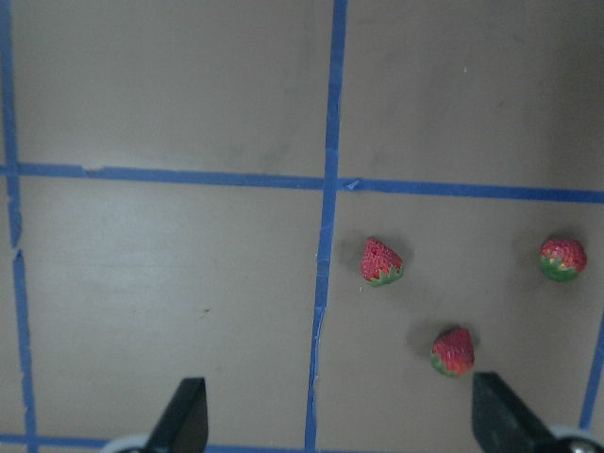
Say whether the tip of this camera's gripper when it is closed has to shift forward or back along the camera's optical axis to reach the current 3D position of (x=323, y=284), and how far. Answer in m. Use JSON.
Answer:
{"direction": "forward", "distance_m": 0.191}

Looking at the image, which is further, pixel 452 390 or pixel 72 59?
pixel 452 390

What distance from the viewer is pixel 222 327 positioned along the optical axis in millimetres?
359

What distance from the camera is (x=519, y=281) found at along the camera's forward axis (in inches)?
13.86

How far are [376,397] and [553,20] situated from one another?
32.1cm

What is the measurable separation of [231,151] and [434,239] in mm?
171

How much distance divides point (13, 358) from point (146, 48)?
275 millimetres

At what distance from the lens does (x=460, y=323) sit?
1.179 ft

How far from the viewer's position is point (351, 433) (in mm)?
381

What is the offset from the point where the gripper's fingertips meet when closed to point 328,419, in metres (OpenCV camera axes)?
(0.010, 0.107, 0.217)

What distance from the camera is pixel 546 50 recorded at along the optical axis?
315 millimetres

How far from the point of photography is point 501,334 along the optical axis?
1.187 feet

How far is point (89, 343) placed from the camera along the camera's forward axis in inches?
14.23

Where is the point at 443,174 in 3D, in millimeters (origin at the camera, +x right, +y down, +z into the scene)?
(106, -41, 333)

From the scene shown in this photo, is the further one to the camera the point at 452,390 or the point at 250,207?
the point at 452,390

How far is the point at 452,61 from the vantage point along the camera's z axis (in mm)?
316

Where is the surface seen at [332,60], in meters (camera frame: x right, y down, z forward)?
(0.021, -0.120, 0.316)

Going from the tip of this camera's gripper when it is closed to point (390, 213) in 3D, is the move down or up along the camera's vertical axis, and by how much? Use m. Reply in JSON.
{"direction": "up", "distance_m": 0.069}

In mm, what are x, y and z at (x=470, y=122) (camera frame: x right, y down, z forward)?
(124, -78, 325)

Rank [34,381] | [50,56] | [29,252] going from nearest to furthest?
[50,56], [29,252], [34,381]

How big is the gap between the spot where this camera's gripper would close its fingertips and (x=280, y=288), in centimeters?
19.4

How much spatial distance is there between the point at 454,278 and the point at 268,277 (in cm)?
14.9

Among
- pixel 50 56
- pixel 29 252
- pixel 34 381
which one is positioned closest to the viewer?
pixel 50 56

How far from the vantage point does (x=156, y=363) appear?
0.366 m

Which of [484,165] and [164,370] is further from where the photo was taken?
[164,370]

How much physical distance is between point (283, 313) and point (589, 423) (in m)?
0.284

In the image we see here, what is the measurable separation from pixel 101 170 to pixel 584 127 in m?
0.364
